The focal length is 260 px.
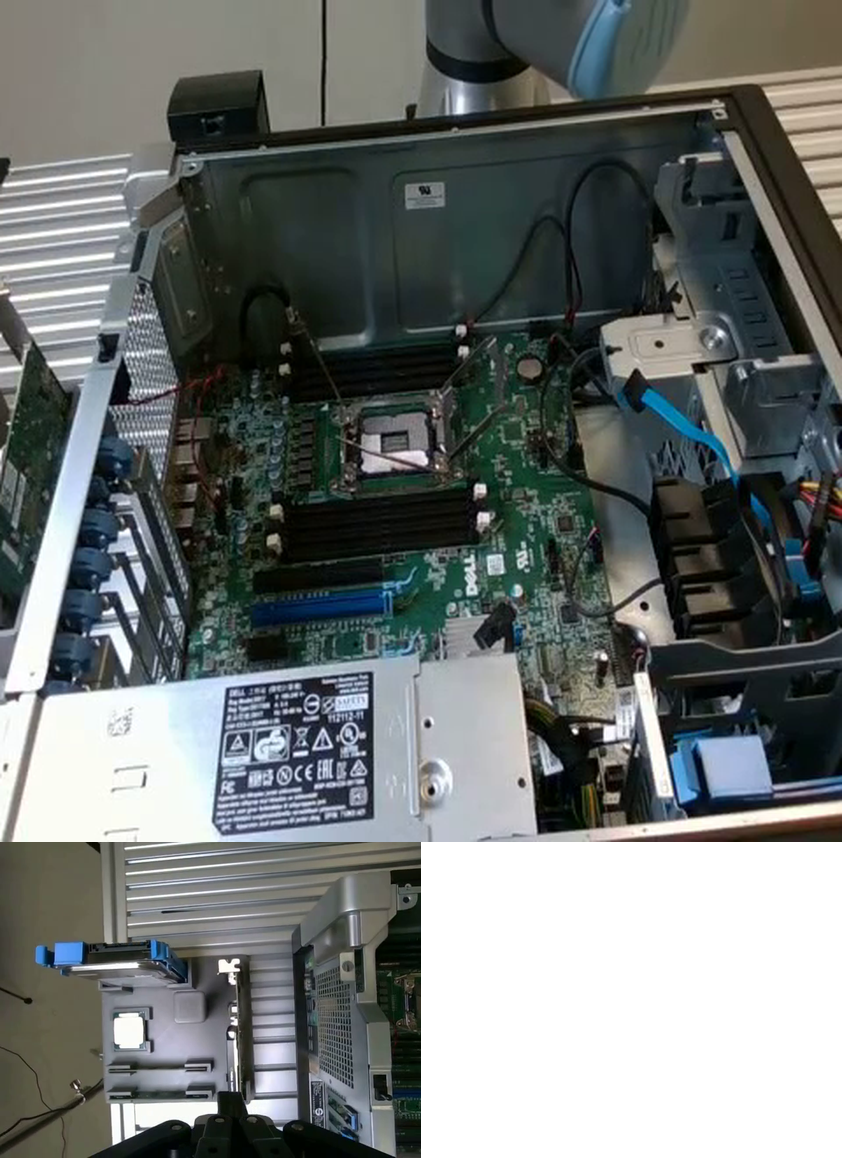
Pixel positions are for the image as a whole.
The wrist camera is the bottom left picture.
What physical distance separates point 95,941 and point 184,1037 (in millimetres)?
1110

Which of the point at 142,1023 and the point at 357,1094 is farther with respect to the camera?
the point at 142,1023

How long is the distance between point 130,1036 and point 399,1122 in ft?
1.23

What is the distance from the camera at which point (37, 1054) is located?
1.28 m

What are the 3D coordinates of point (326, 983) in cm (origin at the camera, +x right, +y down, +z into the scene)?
(12.6, -2.1, 27.8)

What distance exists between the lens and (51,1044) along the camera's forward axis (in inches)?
50.11

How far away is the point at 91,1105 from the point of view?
1254 millimetres

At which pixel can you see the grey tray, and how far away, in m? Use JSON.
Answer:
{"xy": [165, 1043], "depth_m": 0.373}

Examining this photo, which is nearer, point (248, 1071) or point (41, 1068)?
point (248, 1071)

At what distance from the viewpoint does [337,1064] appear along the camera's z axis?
0.26 m

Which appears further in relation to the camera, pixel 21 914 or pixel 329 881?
pixel 21 914

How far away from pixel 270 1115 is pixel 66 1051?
3.937 ft

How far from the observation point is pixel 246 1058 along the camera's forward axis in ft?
1.19

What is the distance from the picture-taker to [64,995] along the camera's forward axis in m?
1.28

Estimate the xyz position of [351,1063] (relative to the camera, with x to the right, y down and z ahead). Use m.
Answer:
(0.124, 0.053, 0.226)

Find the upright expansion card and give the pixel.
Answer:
(242, 1039)

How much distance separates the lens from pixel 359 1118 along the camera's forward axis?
0.690ft

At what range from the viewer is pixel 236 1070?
292 mm

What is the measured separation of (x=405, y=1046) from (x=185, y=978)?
30.3 centimetres
